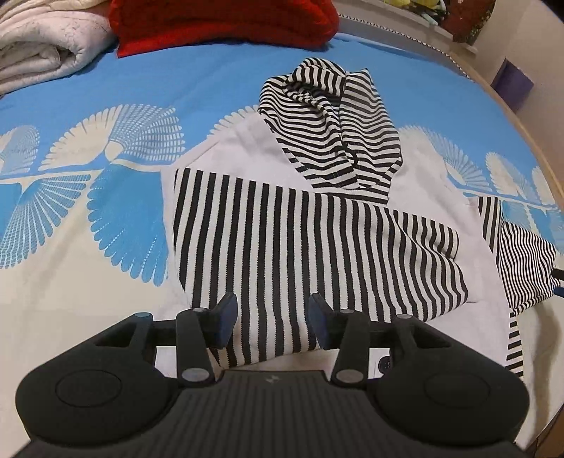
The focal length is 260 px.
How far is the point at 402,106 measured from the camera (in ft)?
1.66

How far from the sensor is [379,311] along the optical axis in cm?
26.6

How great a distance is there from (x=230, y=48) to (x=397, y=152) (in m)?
0.47

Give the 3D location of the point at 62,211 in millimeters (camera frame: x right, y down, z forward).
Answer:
(-294, -35, 275)

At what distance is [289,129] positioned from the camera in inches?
15.02

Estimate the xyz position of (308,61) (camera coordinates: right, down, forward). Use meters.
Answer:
(0.071, -0.377, 0.475)

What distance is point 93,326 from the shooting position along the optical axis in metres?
0.22

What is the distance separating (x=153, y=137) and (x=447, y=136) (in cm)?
61.1

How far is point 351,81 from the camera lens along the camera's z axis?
414 mm

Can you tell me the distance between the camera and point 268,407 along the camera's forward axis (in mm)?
50

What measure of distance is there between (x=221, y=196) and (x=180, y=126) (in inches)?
6.82

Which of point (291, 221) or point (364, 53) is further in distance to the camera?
point (364, 53)

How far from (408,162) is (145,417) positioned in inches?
19.01

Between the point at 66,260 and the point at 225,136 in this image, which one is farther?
the point at 225,136

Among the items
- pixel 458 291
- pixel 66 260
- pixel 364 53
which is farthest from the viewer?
pixel 364 53

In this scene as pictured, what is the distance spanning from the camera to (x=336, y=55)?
587mm

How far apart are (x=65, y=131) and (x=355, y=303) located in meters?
0.55

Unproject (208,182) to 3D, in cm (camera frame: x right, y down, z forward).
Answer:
(-7.9, -6.3, 29.5)

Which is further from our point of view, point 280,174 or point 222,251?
point 280,174

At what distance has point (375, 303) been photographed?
272 mm

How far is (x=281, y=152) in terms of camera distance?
1.147ft

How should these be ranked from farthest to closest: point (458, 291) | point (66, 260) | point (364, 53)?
point (364, 53)
point (458, 291)
point (66, 260)

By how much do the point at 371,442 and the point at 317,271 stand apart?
24.7 cm
